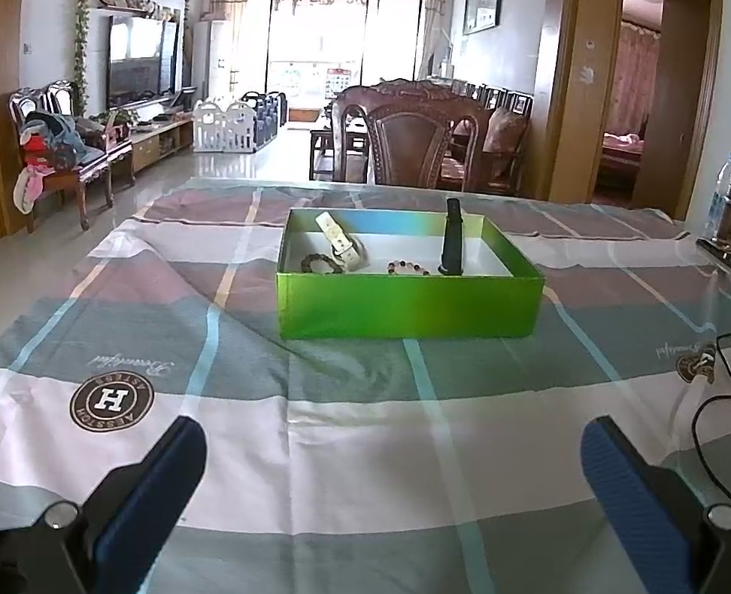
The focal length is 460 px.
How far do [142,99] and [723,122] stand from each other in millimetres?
5122

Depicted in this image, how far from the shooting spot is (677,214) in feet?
4.26

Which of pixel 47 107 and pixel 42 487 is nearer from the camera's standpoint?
pixel 42 487

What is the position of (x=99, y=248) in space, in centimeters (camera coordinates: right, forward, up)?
(-41.3, 62.9, 7.2)

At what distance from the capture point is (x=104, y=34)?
3.31 meters

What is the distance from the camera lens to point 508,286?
17.95 inches

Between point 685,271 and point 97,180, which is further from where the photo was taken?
point 97,180

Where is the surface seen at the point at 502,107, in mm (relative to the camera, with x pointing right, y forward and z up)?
(1003, 3111, 1406)

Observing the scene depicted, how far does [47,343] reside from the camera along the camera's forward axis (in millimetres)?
409

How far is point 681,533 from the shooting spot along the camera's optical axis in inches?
2.43

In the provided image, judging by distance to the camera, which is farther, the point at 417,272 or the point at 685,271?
the point at 685,271

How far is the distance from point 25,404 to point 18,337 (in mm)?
129

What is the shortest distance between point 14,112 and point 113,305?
3.04 m

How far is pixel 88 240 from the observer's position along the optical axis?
2.58 metres

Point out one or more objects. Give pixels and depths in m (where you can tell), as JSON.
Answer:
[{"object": "black strap", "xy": [453, 247], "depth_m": 0.604}, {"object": "green box", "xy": [407, 307], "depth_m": 0.457}, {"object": "dark bead bracelet", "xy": [316, 264]}, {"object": "lighter bead bracelet", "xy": [408, 268]}]

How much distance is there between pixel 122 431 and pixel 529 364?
1.267 ft

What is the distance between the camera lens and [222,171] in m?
4.19

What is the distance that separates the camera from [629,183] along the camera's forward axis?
3483mm
